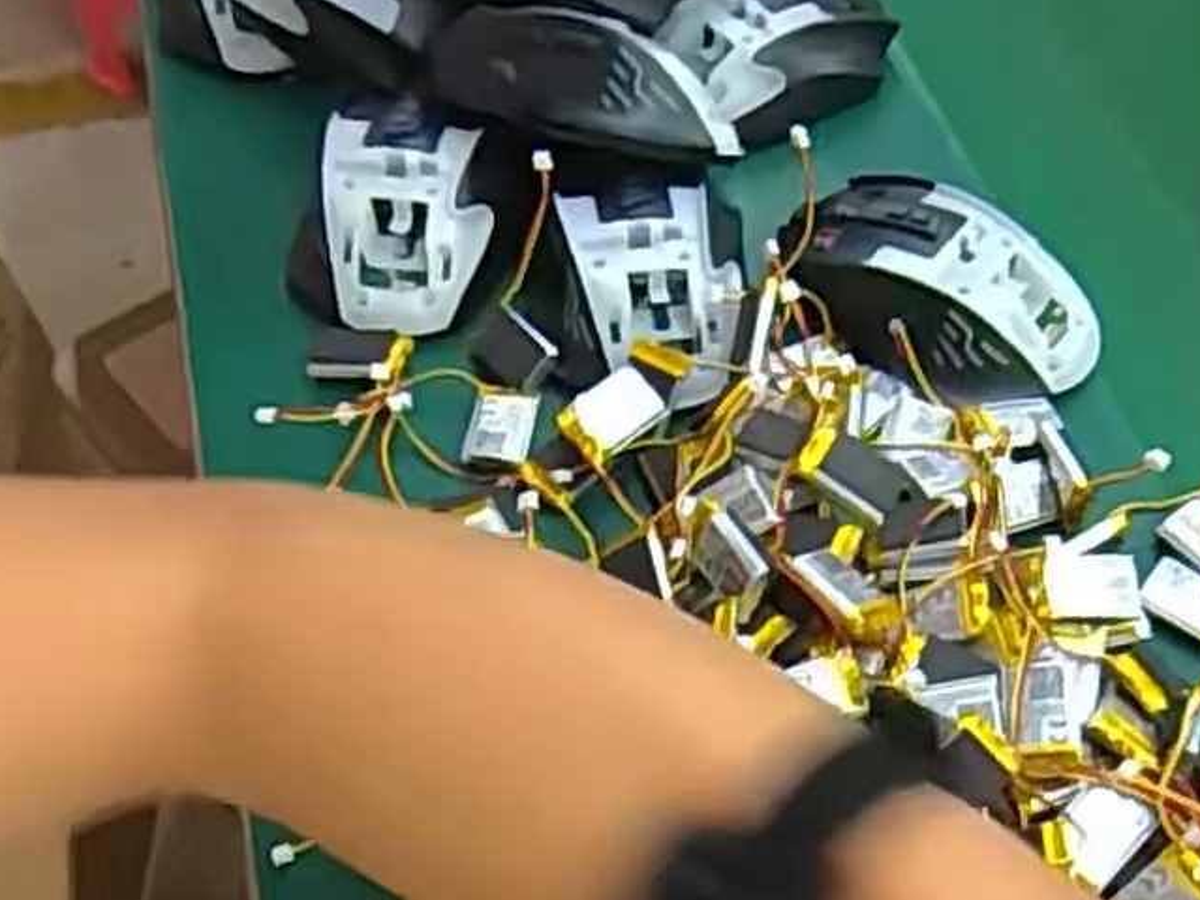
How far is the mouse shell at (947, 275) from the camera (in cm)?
45.6
